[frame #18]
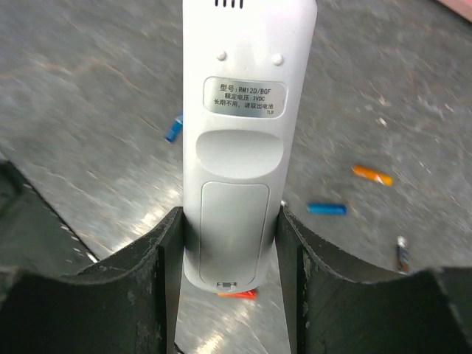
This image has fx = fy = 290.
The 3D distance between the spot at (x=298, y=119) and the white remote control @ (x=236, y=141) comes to two hundred fifty-five millimetres.
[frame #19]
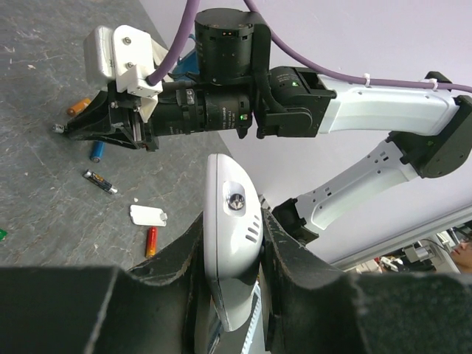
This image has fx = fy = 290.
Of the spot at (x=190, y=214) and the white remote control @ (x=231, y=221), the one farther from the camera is the spot at (x=190, y=214).
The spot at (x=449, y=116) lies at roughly three hundred sixty millimetres from the camera.
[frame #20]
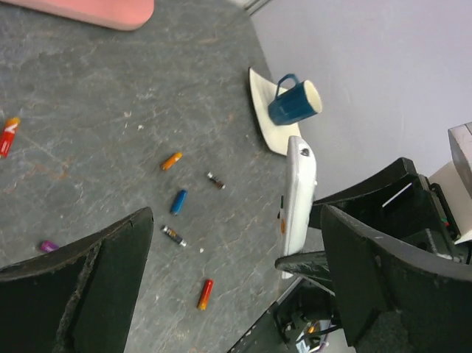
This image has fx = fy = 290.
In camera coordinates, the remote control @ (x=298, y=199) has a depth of one hundred ninety-six millimetres.
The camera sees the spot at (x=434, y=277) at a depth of sixty-seven millimetres.
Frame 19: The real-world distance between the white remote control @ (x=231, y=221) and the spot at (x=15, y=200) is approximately two hundred fifty-nine millimetres.
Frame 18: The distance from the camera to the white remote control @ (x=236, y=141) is one hundred seven millimetres.
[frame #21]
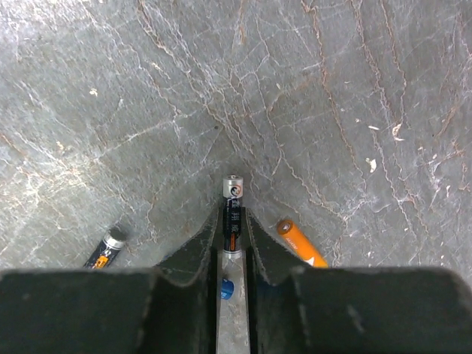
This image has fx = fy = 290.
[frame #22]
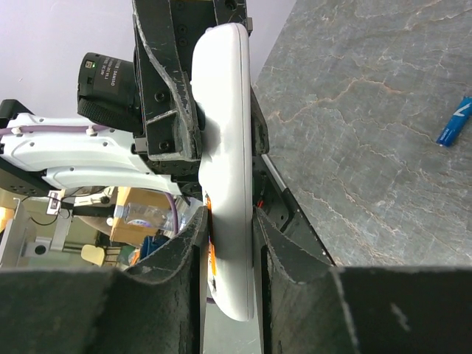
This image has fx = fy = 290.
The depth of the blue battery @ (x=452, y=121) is two hundred forty millimetres.
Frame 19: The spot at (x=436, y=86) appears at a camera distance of three hundred sixty-two millimetres.
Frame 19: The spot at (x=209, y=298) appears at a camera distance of one hundred twelve millimetres.
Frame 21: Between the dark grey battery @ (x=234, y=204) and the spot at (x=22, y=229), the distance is ninety-three millimetres.
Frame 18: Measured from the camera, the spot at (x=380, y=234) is three hundred twenty millimetres away.
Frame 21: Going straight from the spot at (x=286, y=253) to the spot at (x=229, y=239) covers sixty-three millimetres.
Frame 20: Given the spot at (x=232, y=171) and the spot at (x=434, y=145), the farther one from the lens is the spot at (x=434, y=145).
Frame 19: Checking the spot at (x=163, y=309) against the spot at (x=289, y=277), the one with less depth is the spot at (x=163, y=309).
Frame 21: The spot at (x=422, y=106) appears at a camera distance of one hundred seventy-eight millimetres.
